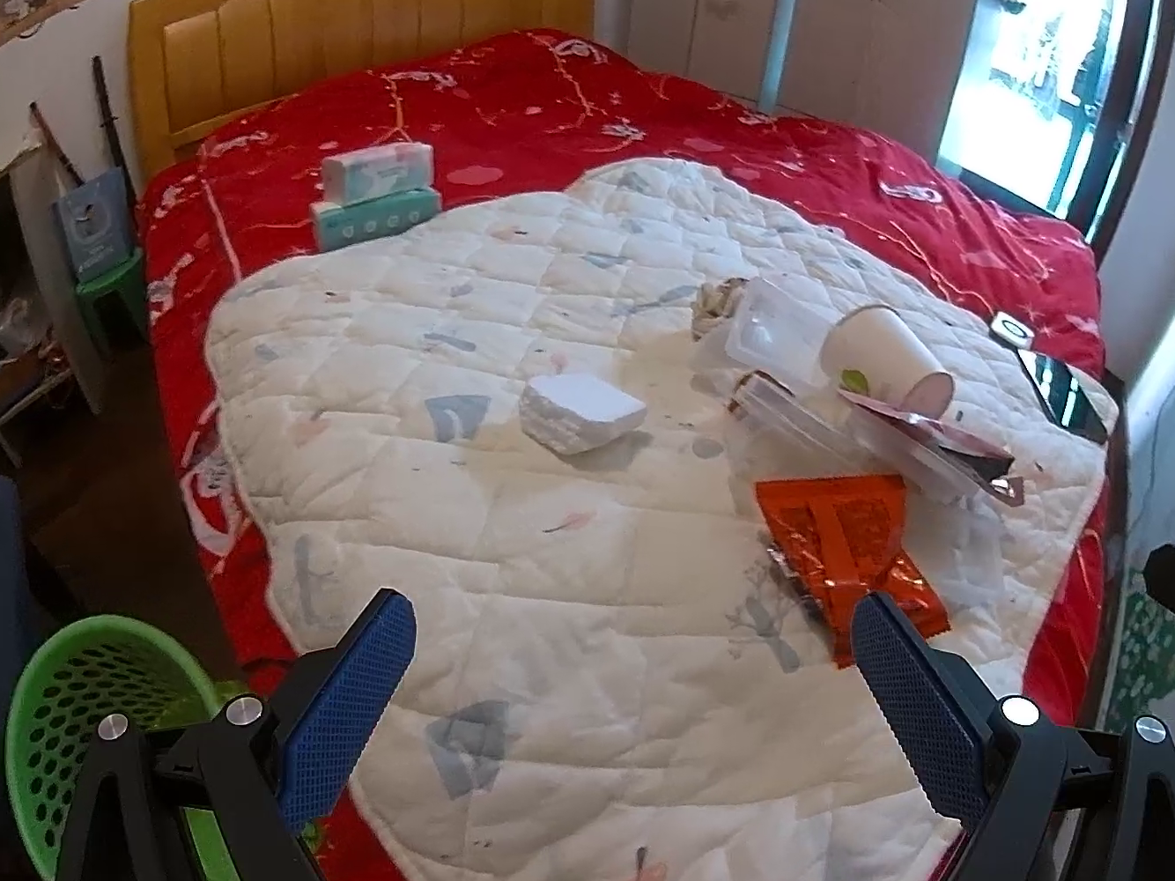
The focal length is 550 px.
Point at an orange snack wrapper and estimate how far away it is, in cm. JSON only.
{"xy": [841, 543], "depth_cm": 24.8}
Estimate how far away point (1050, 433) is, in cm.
38.7
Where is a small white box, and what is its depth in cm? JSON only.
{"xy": [581, 410], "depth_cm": 30.4}
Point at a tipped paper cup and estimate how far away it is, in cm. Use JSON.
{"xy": [882, 354], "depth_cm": 34.2}
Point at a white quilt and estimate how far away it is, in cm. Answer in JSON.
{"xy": [543, 579], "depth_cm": 25.2}
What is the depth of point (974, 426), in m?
0.36
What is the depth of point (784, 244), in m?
0.66
